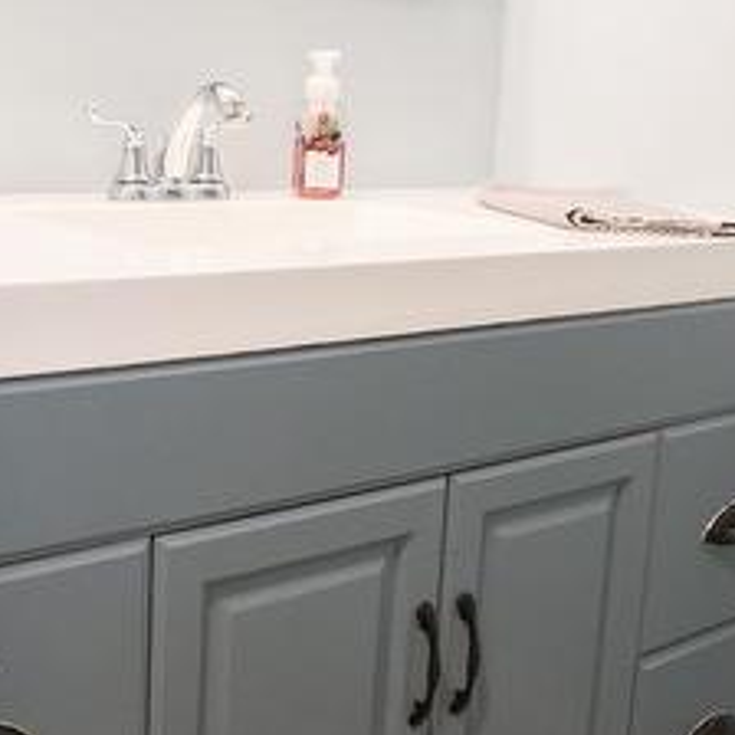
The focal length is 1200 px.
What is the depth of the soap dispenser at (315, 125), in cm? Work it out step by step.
Opposite edges: (317, 49), (317, 199)
Physical span: about 19.0 cm
Apparent span = 199 - 49 = 150 px
Distance = focal length * physical span / apparent span = 1200 * 19.0 / 150 = 152.0 cm
